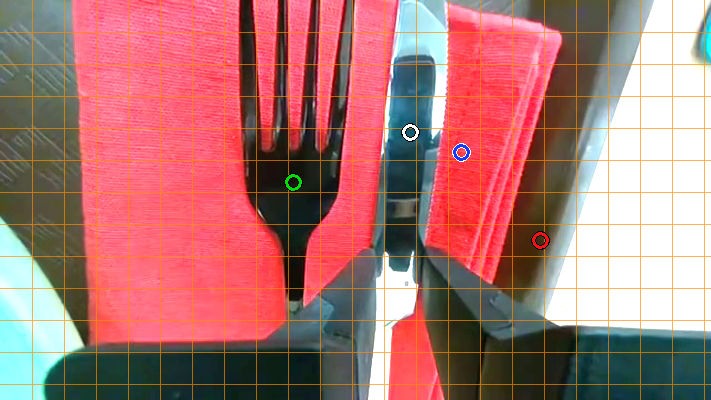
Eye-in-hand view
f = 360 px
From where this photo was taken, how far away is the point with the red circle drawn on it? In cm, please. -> 11.4 centimetres.
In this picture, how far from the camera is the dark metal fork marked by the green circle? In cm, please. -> 10.0 centimetres.
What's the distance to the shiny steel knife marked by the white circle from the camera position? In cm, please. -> 10.1 centimetres.
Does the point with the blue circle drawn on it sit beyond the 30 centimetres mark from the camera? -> No.
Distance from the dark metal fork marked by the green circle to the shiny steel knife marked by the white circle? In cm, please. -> 3.6 centimetres.
